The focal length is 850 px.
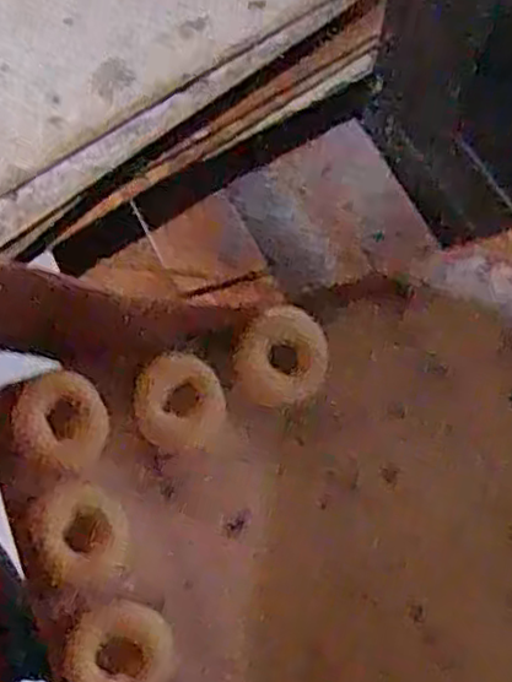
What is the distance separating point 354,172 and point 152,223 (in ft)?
0.902

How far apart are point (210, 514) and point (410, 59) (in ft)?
2.323

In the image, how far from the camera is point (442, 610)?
1.978 feet

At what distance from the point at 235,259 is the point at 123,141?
20.5cm

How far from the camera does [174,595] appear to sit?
1.890 ft

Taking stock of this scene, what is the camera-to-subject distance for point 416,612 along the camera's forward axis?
60.1 cm

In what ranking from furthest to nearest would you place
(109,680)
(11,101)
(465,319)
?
(11,101) > (465,319) > (109,680)

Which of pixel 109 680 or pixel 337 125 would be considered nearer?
pixel 109 680

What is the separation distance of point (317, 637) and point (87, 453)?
208 mm

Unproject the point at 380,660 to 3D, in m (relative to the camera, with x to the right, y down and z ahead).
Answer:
(0.088, 0.226, 0.588)

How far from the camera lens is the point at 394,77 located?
1092mm

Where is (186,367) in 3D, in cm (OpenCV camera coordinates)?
(-5.0, 1.9, 60.3)

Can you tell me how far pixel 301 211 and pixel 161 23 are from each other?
294mm

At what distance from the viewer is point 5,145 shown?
103.4 cm

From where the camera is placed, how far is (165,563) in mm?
579

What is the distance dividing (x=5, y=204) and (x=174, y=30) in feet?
1.027

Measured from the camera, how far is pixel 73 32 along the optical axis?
3.624 feet

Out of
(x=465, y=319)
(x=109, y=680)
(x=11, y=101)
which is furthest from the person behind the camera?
(x=11, y=101)

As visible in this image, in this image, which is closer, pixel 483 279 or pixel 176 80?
pixel 483 279

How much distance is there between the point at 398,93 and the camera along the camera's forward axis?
1.106m

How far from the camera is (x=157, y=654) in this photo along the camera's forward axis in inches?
22.30

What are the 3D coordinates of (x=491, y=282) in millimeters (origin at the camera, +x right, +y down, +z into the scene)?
(175, -42, 649)

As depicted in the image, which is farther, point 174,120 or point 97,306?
point 174,120
